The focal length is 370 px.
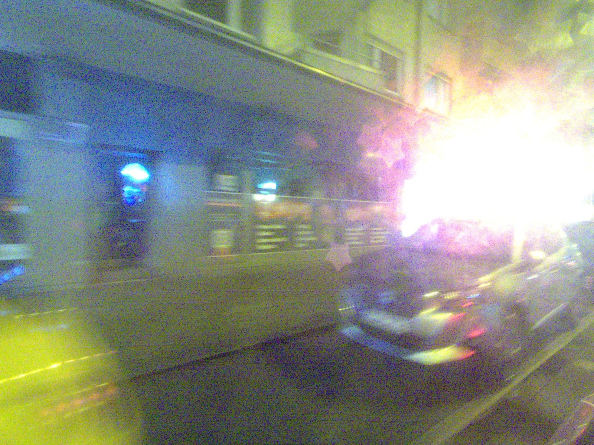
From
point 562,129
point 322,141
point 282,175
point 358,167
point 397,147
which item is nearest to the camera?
point 322,141

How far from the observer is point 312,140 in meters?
8.98

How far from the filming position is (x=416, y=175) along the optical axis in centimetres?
1192

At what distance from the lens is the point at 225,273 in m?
7.37

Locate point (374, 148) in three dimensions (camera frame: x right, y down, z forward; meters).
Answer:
(2.20, -2.04, 10.51)

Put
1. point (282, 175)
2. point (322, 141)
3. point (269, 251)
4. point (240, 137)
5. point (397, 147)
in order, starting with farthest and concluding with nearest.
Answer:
point (282, 175), point (397, 147), point (322, 141), point (269, 251), point (240, 137)

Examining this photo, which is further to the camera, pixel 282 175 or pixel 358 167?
pixel 282 175

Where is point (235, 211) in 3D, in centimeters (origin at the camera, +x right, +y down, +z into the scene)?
(-128, -21, 763)

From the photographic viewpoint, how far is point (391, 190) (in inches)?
447

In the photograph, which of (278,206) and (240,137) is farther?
(278,206)

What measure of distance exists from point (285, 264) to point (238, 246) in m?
1.30

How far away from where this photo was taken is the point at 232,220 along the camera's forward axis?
761 centimetres

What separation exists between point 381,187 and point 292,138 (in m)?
3.70

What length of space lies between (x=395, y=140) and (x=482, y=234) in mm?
5662

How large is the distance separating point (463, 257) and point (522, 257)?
60 cm

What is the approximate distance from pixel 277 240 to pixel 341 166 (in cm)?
272

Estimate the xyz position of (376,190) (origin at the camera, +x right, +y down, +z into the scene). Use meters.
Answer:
(2.41, -0.93, 11.15)

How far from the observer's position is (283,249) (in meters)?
8.47

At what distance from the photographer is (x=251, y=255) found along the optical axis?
25.9 ft

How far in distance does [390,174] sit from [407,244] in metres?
6.54

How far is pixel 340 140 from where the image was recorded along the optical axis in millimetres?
9596

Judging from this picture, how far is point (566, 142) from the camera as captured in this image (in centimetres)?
2133

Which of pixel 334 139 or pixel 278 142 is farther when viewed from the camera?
pixel 334 139
